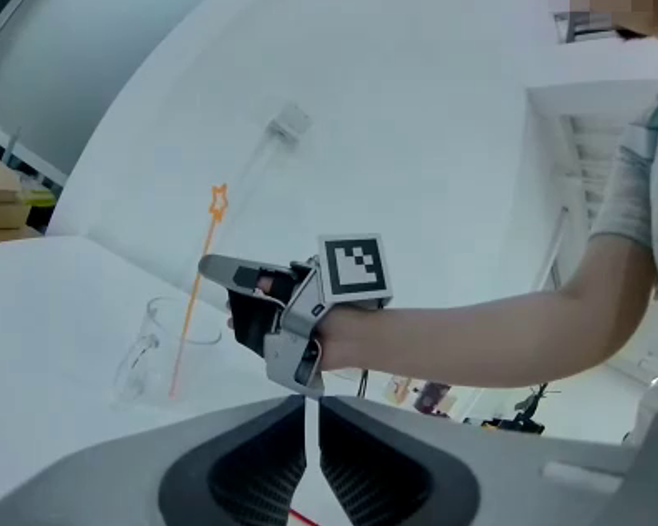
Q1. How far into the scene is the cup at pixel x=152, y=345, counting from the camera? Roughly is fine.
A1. 19 centimeters

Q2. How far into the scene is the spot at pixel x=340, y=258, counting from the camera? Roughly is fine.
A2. 22 centimeters

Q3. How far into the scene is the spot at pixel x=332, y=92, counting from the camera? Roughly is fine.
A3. 63 centimeters

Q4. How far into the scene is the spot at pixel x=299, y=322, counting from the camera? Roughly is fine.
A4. 21 centimeters

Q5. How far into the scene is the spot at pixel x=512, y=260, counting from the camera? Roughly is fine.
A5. 130 centimeters

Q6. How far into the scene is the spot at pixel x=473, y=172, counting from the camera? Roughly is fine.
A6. 95 centimeters

